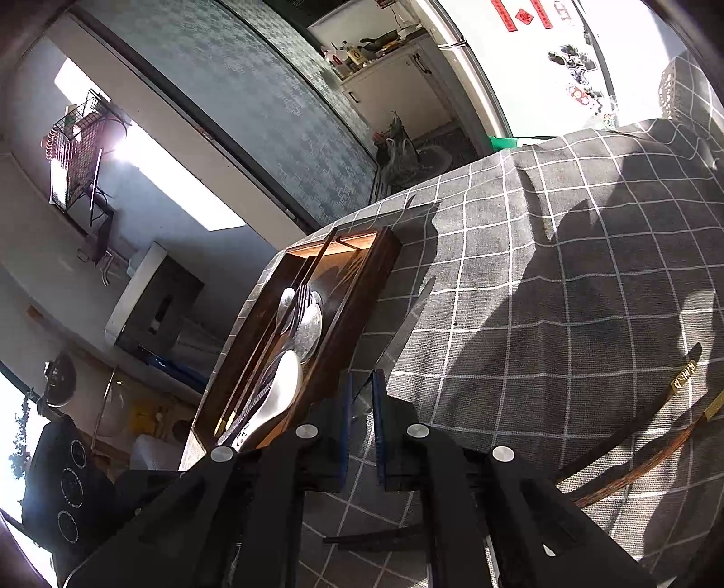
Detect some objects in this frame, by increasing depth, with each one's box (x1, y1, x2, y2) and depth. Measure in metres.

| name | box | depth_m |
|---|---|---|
| white spoon | [232, 350, 302, 451] | 0.209 |
| metal spoon | [292, 303, 322, 364] | 0.225 |
| wooden cutlery tray | [192, 228, 401, 452] | 0.272 |
| metal spoon | [276, 288, 295, 332] | 0.291 |
| white cabinet | [342, 43, 452, 139] | 1.398 |

